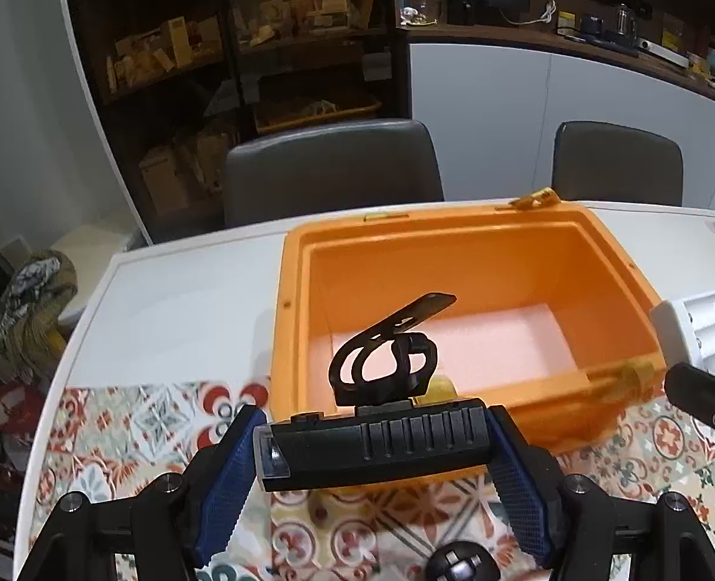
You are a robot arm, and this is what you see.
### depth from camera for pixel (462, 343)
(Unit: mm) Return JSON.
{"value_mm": 371}

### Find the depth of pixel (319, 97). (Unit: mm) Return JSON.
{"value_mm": 1065}

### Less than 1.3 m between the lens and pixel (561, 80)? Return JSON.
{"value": true}

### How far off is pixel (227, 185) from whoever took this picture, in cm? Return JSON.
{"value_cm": 58.9}

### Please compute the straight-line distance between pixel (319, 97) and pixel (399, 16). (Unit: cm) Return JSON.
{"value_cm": 38.9}

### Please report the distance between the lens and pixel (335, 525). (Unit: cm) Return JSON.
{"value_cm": 26.4}

